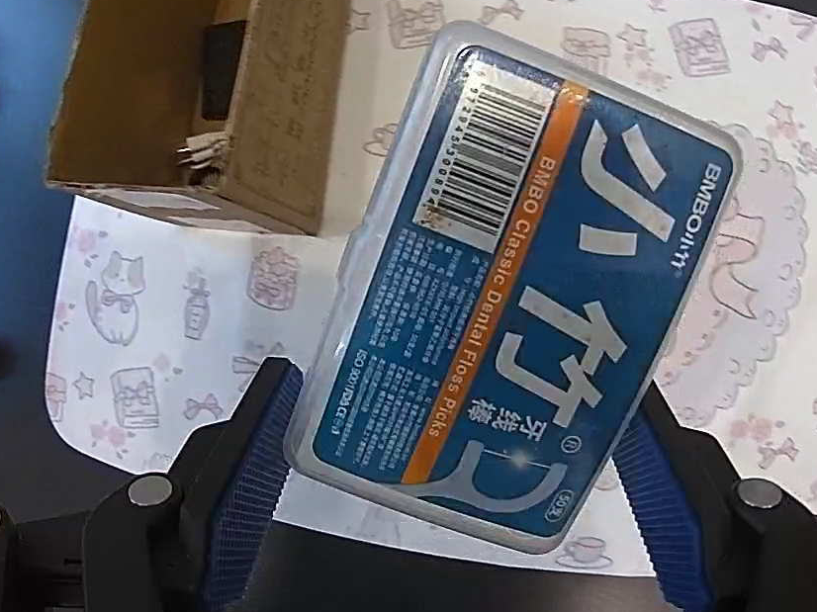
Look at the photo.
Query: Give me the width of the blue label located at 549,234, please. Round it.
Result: 5 centimetres wide.
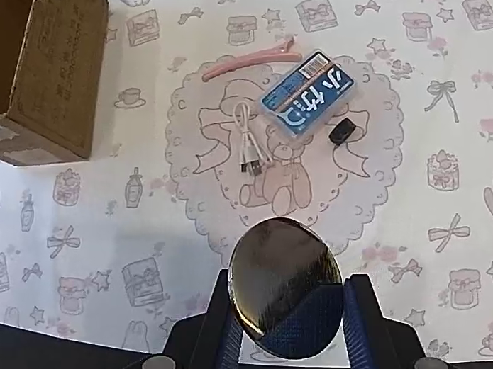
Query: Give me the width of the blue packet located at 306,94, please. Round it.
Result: 5 centimetres wide.
